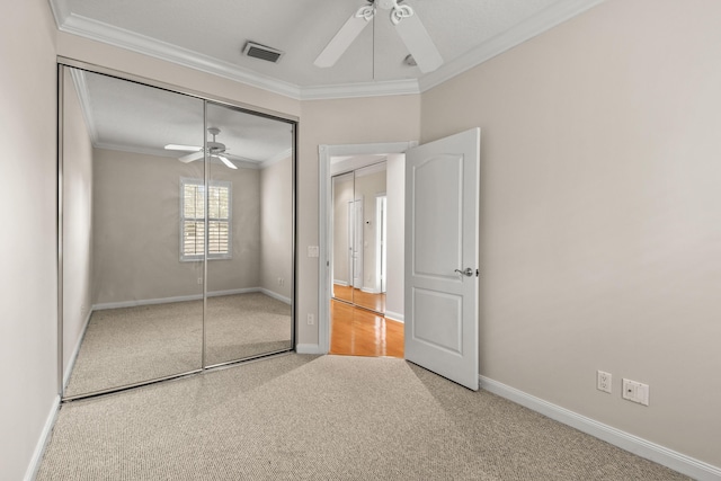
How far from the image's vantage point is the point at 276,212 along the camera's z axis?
3412 millimetres

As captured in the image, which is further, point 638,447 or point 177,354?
point 177,354

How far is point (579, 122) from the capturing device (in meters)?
2.19

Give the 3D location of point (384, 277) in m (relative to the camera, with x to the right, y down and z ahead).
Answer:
(0.39, 0.60, 5.55)

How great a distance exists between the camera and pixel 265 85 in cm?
327

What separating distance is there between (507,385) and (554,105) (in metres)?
2.05

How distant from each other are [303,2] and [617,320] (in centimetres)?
277

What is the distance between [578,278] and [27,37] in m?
3.32

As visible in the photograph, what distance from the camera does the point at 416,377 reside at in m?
2.95

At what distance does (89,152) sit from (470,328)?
3.20 meters

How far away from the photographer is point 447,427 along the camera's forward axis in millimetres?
2172

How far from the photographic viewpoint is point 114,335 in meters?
2.69

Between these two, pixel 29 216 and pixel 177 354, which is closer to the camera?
pixel 29 216

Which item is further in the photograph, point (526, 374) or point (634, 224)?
point (526, 374)

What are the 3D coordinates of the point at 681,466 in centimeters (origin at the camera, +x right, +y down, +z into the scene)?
(168, 118, 179)

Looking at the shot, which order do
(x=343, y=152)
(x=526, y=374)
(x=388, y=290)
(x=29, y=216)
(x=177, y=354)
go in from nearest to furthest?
1. (x=29, y=216)
2. (x=526, y=374)
3. (x=177, y=354)
4. (x=343, y=152)
5. (x=388, y=290)

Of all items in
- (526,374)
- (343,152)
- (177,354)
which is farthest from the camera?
(343,152)

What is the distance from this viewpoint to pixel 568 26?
2.24 metres

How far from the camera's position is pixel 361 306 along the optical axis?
5660 mm

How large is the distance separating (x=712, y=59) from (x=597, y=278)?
1.24 metres

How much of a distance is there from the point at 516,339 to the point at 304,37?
9.16 feet

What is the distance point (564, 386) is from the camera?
89.1 inches

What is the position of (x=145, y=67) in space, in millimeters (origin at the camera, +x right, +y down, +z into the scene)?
(-1681, -1359, 2674)
